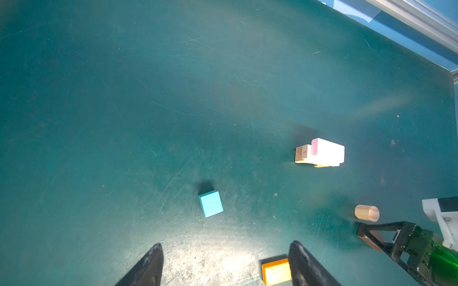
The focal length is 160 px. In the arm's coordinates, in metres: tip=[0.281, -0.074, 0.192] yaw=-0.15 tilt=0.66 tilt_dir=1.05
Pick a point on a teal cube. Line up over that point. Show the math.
Teal cube: pixel (210, 200)
Spot straight below the gripper: (194, 207)
Gap right in the image ≈ 0.022 m
Gap up in the image ≈ 0.013 m
Image right, in the arm's axes = (cos(yaw), sin(yaw)) = (cos(-0.15), sin(-0.15)) = (0.989, -0.149)
Image up, in the arm's axes = (-sin(yaw), cos(yaw)) = (0.149, 0.989)
Move = gap right × image right + gap up × image up = 0.022 × (0.989, -0.149) + 0.013 × (0.149, 0.989) = (0.024, 0.010) m
Goal = tip + move = (0.281, -0.074) + (0.024, 0.010) = (0.305, -0.064) m
Length of the move = √(0.024² + 0.010²) = 0.026 m
Lined up before the move (within 0.02 m)? 0.026 ≥ 0.02, so no
